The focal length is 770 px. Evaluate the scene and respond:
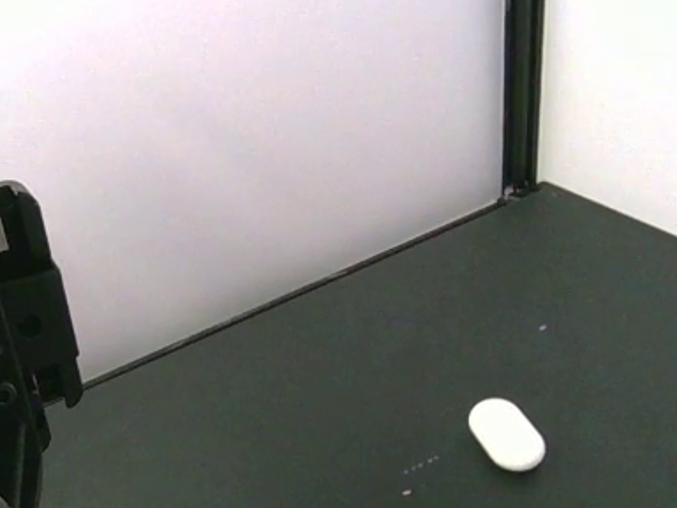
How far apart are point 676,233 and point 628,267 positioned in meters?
0.08

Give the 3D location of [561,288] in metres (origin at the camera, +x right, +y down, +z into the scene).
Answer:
(0.205, 0.035, 0.772)

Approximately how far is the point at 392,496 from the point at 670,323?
0.30m

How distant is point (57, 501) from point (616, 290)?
539mm

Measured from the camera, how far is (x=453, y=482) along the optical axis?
0.58 meters

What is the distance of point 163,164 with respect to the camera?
0.73 m

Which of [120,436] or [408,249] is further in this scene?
[408,249]

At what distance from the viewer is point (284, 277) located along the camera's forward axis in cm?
86.0

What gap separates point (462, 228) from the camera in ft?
2.91

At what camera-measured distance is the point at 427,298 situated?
77.8 cm

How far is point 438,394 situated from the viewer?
659 mm

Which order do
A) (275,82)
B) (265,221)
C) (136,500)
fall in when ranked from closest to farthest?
(136,500)
(275,82)
(265,221)

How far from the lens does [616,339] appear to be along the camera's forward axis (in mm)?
700

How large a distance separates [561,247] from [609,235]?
0.05m

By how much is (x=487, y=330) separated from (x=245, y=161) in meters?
0.28

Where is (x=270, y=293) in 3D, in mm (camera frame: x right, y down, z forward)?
(-78, 45, 858)

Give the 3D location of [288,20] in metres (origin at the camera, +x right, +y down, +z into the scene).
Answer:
(-0.051, -0.221, 0.749)

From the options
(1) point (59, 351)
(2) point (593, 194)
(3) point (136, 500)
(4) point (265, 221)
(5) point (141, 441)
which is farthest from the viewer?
(2) point (593, 194)

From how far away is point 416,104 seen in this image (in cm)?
88.0

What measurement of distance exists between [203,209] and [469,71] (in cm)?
34.5

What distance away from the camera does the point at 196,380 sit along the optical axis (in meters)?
0.70

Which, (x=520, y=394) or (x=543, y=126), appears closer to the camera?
(x=520, y=394)

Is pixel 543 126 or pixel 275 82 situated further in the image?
pixel 543 126
